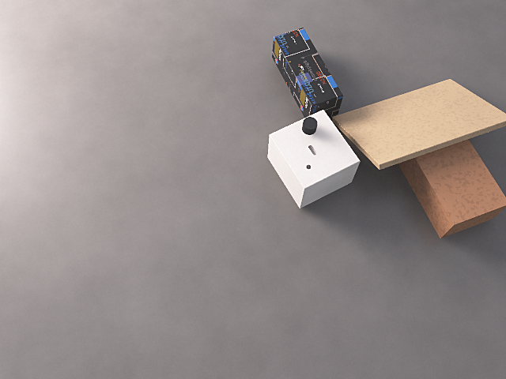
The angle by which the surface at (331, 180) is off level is 90 degrees.
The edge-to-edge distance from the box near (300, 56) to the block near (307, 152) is 1.5 cm.
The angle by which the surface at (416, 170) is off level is 90 degrees.
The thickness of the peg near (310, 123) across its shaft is 1.5 cm.
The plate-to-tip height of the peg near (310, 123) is 1.1 cm.
